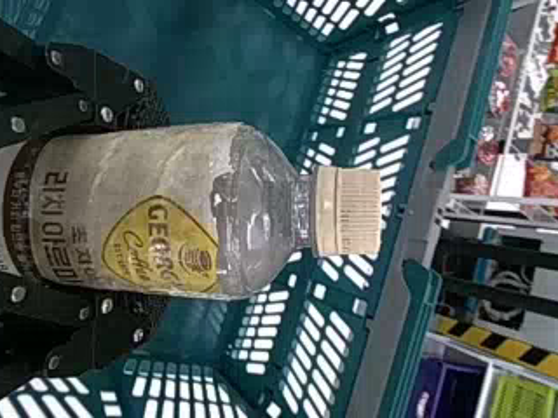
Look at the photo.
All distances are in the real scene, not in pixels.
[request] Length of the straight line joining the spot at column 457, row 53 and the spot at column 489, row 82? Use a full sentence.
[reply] Going straight from the spot at column 457, row 53 to the spot at column 489, row 82 covers 4.1 cm.
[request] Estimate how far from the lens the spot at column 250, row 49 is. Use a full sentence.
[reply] The spot at column 250, row 49 lies at roughly 44.7 cm from the camera.
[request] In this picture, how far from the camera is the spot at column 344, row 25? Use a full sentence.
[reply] From the viewpoint of this photo, the spot at column 344, row 25 is 44.1 cm away.
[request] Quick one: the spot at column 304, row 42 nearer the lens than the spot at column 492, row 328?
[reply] yep
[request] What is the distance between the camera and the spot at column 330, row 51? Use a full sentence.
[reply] The distance from the camera to the spot at column 330, row 51 is 48.8 cm.
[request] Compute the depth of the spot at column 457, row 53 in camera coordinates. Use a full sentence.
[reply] The distance from the camera to the spot at column 457, row 53 is 31.0 cm.
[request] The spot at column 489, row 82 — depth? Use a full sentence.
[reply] The spot at column 489, row 82 sits 28.9 cm from the camera.
